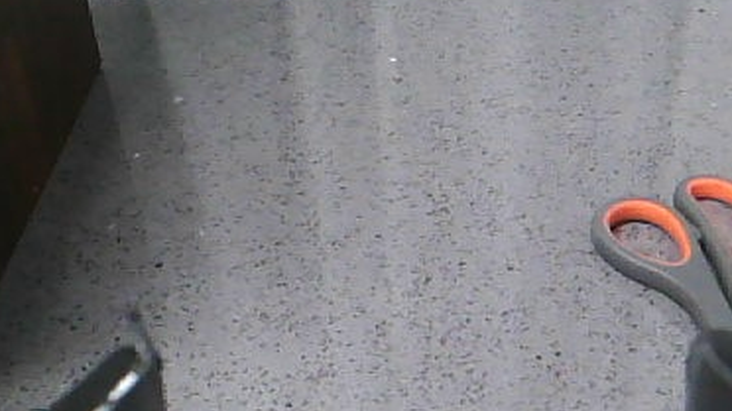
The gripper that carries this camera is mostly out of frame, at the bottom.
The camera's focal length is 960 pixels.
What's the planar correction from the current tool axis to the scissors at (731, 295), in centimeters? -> Right by 12.0 centimeters and down by 11.5 centimeters
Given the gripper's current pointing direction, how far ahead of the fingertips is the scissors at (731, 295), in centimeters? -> Approx. 22.7 centimeters
